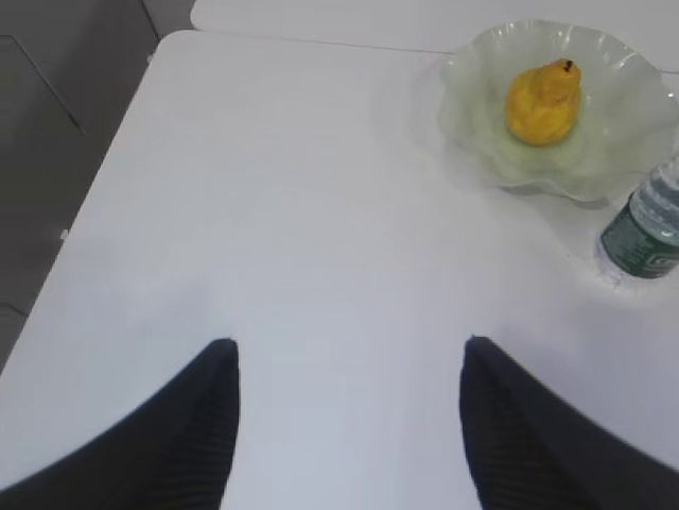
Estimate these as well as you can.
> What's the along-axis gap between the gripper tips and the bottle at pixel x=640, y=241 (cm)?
Around 26.1 centimetres to go.
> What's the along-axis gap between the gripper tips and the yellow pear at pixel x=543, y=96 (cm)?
Around 38.4 centimetres to go.
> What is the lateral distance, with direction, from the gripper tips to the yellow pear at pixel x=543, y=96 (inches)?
About 7.0 inches to the right.
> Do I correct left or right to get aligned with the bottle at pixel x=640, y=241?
For the bottle at pixel x=640, y=241, it's right.
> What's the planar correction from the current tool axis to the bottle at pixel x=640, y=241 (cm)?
It's 21.7 centimetres to the right and 6.8 centimetres down.
